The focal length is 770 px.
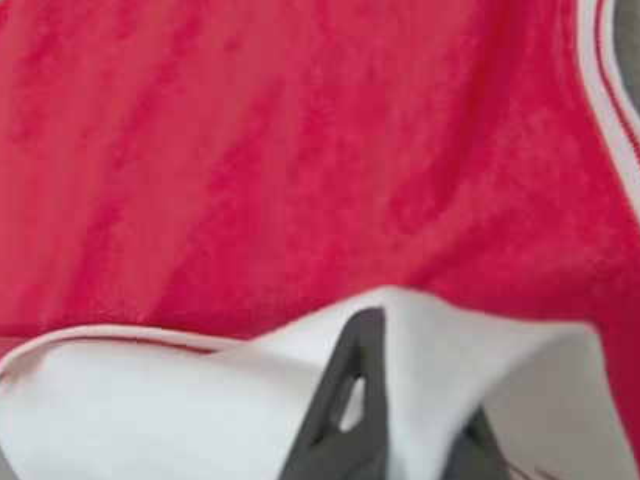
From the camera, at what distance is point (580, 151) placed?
149mm

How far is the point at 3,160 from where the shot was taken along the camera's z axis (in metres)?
0.375

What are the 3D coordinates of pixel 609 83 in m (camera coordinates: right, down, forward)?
(0.057, -0.031, 0.147)

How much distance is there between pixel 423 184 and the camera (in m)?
0.171

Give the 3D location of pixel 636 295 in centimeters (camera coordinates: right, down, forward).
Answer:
(5.9, 1.0, 13.8)

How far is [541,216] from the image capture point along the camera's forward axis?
0.504ft

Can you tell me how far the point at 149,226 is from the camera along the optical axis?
264 mm

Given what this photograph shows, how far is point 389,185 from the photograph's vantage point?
0.592 feet

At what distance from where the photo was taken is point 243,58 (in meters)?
0.228

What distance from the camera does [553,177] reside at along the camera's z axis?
0.152 meters

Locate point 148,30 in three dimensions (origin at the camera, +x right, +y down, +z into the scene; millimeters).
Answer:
(-59, -72, 271)

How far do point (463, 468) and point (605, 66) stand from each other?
104 millimetres

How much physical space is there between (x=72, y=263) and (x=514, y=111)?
205 millimetres

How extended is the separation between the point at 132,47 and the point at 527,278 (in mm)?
183

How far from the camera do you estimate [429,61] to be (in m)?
0.172
